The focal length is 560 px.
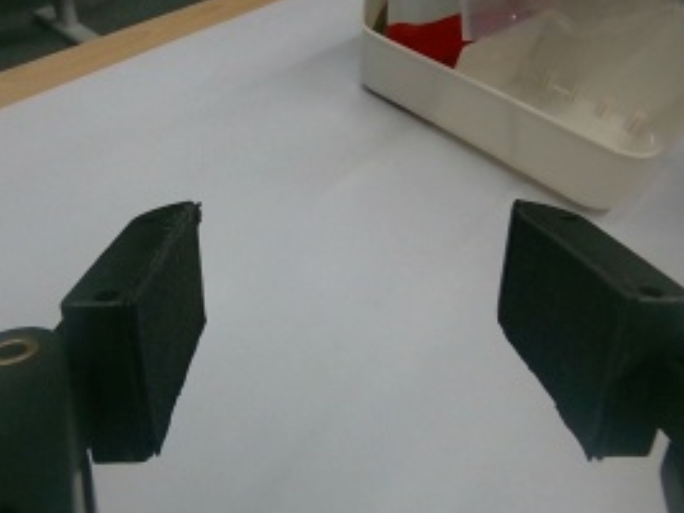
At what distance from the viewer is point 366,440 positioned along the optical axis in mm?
238

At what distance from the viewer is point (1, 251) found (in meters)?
0.280

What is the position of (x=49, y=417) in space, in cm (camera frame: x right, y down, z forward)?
(-3.3, 1.8, 6.0)

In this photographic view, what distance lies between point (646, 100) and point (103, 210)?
38.7 centimetres

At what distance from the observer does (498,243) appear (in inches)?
13.22

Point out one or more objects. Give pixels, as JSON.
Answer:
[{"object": "tray", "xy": [555, 121]}]

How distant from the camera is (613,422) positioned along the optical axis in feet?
0.269

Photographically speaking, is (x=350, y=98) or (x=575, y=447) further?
(x=350, y=98)

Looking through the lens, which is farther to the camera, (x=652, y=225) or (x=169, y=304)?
(x=652, y=225)

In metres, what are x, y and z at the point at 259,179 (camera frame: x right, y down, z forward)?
(-0.052, -0.048, 0.347)

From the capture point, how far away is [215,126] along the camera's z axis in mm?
380

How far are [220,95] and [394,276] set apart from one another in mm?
202

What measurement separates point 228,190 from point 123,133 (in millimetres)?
88

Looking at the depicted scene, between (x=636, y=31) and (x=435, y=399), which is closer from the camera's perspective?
(x=435, y=399)

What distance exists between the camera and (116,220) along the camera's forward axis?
0.998 ft

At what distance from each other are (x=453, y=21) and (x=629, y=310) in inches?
14.30

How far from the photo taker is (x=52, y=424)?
59 mm

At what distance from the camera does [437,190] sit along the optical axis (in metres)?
0.363
